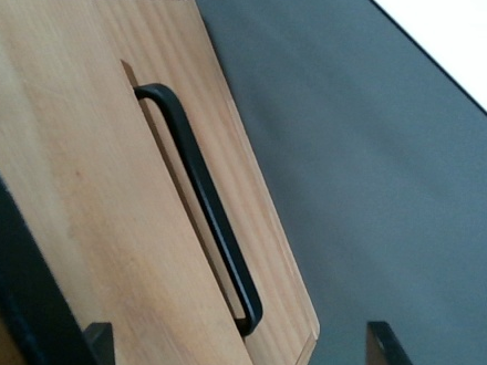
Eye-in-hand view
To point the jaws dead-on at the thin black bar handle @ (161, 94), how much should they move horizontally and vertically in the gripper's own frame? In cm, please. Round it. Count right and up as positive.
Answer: (-5, 9)
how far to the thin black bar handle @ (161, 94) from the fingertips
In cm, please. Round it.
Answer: 14
